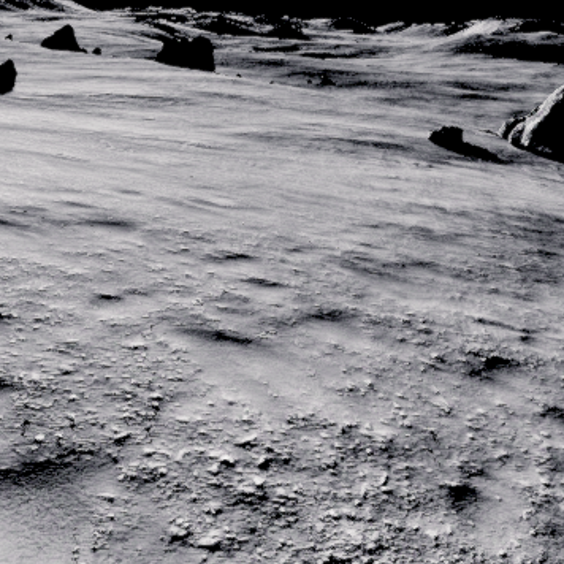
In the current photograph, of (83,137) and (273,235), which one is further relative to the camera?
(83,137)

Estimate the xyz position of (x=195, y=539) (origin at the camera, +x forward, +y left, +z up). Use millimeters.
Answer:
(3067, 522, -1566)

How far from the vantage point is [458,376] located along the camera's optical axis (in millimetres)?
5945

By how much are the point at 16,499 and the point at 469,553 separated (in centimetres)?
300

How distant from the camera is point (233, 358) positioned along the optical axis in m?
5.16

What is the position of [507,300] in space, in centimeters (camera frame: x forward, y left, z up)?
(919, -413, -33)

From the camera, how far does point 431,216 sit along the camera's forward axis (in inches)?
598

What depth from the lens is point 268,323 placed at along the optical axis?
6.15 metres

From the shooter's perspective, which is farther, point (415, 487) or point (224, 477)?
point (415, 487)

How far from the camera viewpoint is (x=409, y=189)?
1873 cm

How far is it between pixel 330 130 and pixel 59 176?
25531 mm

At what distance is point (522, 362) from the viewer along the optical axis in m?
6.67

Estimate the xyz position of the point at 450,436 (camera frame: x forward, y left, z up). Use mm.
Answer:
(4829, -1629, -1487)

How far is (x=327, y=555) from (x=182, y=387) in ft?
6.29

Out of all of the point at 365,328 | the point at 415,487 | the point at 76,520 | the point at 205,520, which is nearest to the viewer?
the point at 76,520

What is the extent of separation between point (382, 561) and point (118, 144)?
1850 centimetres

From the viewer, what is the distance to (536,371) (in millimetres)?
6491

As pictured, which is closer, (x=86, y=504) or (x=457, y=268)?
(x=86, y=504)

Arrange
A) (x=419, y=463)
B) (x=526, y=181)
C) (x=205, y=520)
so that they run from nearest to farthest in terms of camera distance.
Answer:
(x=205, y=520) → (x=419, y=463) → (x=526, y=181)

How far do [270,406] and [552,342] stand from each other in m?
5.18

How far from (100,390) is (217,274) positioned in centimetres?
333

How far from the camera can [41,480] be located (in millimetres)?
3196

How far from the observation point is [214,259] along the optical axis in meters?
7.89
